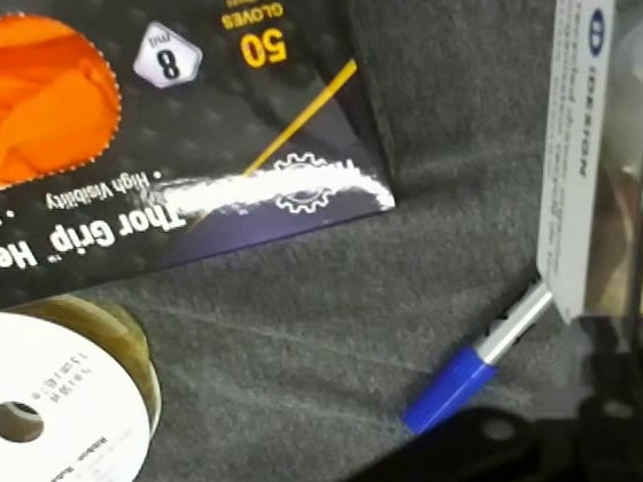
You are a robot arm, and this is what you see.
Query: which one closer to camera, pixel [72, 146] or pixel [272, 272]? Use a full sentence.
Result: For pixel [72, 146] versus pixel [272, 272], closer to the camera is pixel [72, 146].
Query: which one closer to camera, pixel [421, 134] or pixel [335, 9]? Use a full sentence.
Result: For pixel [421, 134] versus pixel [335, 9], closer to the camera is pixel [335, 9].
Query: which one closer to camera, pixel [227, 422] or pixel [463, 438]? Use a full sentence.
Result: For pixel [227, 422] versus pixel [463, 438], closer to the camera is pixel [463, 438].
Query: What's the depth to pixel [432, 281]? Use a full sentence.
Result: By my estimate, pixel [432, 281] is 35.4 centimetres from the camera.
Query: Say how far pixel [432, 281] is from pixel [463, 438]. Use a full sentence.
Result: The straight-line distance between pixel [432, 281] and pixel [463, 438] is 24.2 centimetres.
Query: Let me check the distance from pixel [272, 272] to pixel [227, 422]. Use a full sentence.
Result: The straight-line distance between pixel [272, 272] and pixel [227, 422] is 7.9 centimetres.
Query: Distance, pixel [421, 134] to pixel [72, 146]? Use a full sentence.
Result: Measured point to point, pixel [421, 134] and pixel [72, 146] are 12.6 centimetres apart.
